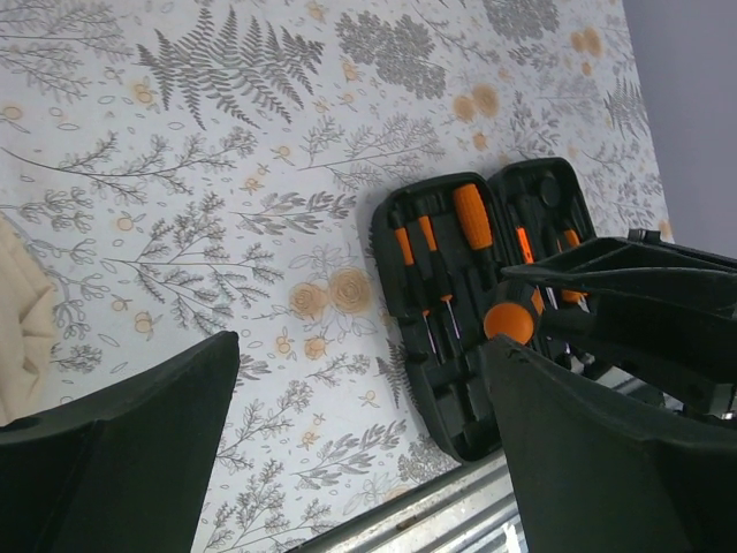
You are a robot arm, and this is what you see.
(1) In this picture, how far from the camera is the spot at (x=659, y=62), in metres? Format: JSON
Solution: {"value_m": 0.721}
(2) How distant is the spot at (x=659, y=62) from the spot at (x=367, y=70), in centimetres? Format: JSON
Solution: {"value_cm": 58.1}
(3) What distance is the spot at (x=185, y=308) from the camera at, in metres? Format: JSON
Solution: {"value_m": 0.311}
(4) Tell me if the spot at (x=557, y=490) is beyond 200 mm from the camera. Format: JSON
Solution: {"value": false}
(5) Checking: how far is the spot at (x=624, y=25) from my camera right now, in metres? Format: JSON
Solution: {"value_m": 0.710}
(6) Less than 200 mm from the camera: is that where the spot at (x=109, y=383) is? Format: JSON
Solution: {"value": false}
